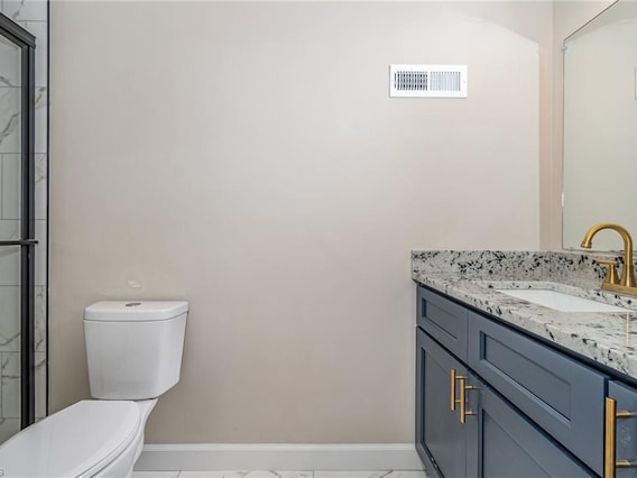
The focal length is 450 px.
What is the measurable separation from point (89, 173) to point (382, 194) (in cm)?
125

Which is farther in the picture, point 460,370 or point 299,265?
point 299,265

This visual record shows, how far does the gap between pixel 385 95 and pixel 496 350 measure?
3.89 ft

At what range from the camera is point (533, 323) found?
0.94 metres

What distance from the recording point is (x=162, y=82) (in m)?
1.88

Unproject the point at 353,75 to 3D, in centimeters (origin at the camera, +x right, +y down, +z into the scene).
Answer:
(15, -69, 190)

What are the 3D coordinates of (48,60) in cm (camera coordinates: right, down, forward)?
(-113, -75, 186)

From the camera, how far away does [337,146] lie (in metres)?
1.91

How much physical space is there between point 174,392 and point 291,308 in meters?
0.61

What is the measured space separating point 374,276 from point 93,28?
158 cm

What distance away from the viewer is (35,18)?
6.07 ft

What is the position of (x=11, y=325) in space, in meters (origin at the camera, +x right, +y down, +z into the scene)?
(-1.21, 0.34, 1.75)

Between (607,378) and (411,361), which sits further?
(411,361)

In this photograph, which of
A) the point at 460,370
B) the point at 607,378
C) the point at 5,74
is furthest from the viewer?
the point at 5,74

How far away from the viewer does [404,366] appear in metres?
1.94

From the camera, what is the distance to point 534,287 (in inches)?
67.2

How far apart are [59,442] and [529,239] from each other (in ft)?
6.17

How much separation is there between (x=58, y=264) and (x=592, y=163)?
2.16m

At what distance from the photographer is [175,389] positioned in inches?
75.0

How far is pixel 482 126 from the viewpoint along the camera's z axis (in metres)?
1.93

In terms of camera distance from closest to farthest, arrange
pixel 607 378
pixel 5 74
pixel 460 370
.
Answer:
pixel 607 378, pixel 460 370, pixel 5 74

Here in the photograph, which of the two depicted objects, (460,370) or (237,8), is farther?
(237,8)

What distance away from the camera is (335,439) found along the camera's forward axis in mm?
1927
